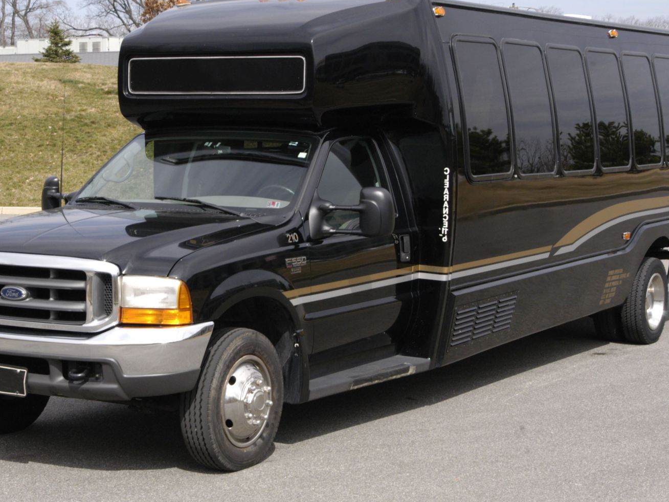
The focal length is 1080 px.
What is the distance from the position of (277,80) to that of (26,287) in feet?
6.92

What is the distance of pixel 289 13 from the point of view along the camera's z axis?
7.16 m

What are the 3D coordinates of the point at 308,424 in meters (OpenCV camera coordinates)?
(-0.18, 1.17, 7.31)

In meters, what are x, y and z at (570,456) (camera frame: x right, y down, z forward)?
(1.40, 1.22, 6.50)

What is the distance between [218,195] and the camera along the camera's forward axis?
6.88 metres

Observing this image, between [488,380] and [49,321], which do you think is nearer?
[49,321]

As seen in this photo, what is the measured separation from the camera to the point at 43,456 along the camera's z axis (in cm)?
639

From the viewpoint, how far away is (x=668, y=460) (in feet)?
21.0

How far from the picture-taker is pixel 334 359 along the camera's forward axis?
23.2ft

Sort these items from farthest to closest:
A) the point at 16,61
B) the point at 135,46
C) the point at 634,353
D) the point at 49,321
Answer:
the point at 16,61, the point at 634,353, the point at 135,46, the point at 49,321

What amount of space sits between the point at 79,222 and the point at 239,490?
1.85 m

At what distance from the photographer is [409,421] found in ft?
24.2

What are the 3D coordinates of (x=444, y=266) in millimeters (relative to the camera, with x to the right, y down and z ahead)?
(764, 109, 7518)

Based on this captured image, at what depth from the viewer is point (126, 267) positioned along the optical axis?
18.4 ft

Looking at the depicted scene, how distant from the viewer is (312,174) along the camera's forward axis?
6.82m

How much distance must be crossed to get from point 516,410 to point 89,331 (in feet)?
11.0

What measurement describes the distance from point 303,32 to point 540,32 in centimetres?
291

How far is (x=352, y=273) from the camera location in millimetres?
6948

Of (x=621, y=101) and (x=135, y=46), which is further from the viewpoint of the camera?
(x=621, y=101)

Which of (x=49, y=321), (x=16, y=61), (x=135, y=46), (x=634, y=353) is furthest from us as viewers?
(x=16, y=61)

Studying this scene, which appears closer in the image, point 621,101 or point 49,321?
point 49,321

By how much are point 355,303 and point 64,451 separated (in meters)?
2.02

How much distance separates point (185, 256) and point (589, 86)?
16.7 ft
